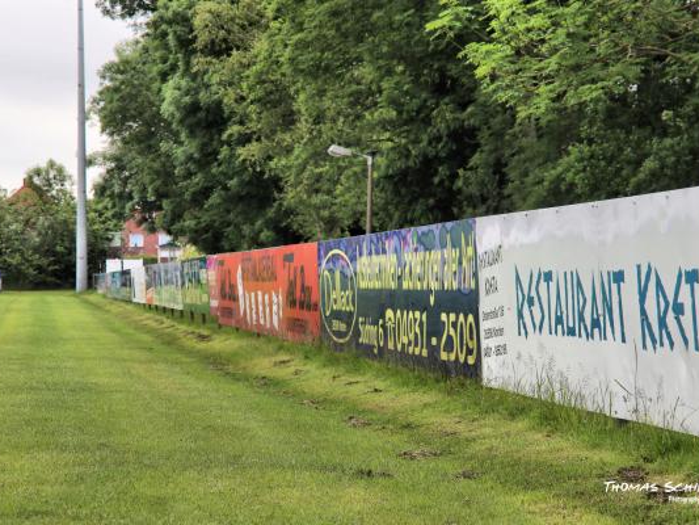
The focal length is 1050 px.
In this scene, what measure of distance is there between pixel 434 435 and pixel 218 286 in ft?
62.2

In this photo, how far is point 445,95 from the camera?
32963 mm

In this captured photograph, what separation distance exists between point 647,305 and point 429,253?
5.49m

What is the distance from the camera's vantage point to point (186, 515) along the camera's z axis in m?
6.79

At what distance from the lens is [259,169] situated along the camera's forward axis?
49.9 m

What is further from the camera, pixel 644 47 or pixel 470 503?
pixel 644 47

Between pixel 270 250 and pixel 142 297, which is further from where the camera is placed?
pixel 142 297

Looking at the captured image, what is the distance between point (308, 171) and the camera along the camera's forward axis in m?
44.1

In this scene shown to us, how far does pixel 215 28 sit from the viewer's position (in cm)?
4736

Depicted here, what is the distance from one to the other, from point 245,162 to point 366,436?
43189 millimetres

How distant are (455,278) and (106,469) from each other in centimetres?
603

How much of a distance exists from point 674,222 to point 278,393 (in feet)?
25.9

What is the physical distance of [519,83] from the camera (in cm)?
2262

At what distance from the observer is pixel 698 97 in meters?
23.5

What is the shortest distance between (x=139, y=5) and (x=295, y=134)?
2295cm

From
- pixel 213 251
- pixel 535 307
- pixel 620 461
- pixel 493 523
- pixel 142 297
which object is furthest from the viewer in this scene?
pixel 213 251

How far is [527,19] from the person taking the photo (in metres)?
22.4

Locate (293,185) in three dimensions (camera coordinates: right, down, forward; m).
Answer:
(-2.53, -3.45, 47.38)

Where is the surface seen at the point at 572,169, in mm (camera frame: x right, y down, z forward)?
(5502, -2282, 26005)

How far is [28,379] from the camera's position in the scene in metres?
15.6

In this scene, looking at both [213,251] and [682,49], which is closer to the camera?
[682,49]

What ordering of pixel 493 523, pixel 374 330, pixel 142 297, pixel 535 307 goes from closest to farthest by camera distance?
pixel 493 523 → pixel 535 307 → pixel 374 330 → pixel 142 297

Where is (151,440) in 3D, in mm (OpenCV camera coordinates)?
(-1867, 1675, 9941)
